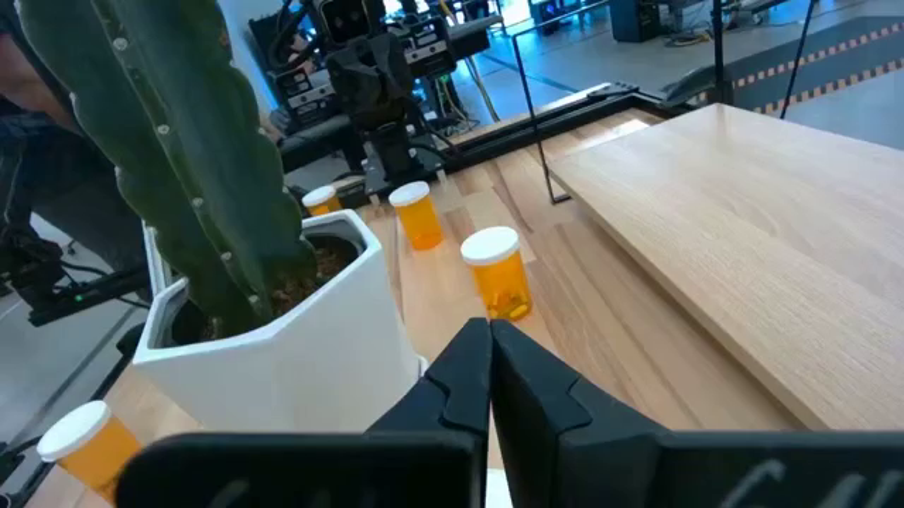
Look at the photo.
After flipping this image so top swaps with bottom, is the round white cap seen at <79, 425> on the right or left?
Left
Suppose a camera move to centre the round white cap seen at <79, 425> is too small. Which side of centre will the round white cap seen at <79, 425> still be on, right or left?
Left
